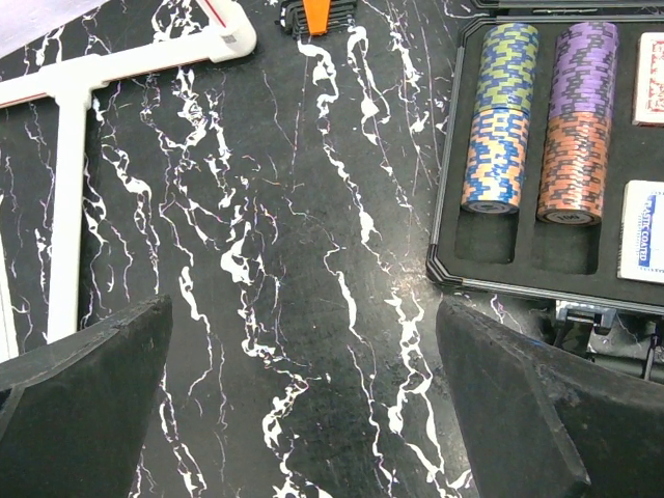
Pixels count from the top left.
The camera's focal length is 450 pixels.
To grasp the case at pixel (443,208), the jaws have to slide right.
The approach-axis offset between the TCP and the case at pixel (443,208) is 0.154 m.
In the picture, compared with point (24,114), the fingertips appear lower.
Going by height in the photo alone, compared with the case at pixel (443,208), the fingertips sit lower.
